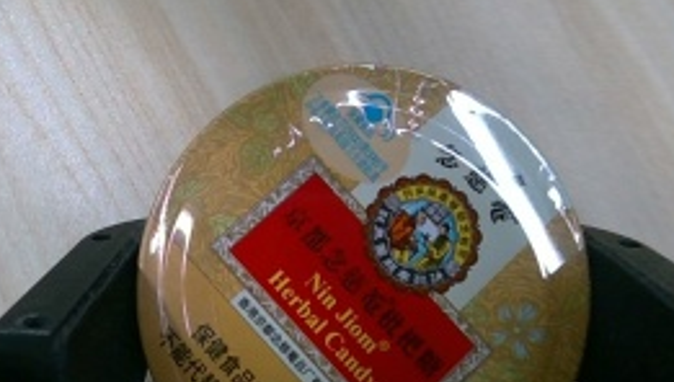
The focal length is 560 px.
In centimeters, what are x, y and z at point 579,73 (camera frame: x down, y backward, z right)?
(-2.5, -12.5, 5.2)

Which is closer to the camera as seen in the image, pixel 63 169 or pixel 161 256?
pixel 161 256

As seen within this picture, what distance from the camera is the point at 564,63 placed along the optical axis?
0.12 m

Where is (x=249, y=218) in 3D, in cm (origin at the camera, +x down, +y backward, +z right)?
(0.4, -7.3, -1.2)

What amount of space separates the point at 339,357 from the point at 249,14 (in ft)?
0.24

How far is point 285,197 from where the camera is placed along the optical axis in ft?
0.24

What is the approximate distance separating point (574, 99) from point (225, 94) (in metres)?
0.07

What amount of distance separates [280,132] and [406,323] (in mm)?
37

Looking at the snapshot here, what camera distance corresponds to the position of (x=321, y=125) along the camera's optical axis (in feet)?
0.25

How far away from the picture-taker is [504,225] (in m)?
0.08

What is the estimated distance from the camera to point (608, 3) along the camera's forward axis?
0.13 m

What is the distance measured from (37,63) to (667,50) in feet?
0.44

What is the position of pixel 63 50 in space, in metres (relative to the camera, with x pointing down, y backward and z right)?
(-0.029, -0.112, -0.056)

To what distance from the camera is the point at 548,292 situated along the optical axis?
0.08 metres

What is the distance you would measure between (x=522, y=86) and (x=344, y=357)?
71 mm

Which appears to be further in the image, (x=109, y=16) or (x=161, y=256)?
(x=109, y=16)

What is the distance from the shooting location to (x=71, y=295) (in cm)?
6.7

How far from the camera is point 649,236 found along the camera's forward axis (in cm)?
12.4

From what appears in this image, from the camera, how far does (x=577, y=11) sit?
0.415ft

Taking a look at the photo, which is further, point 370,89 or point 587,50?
point 587,50
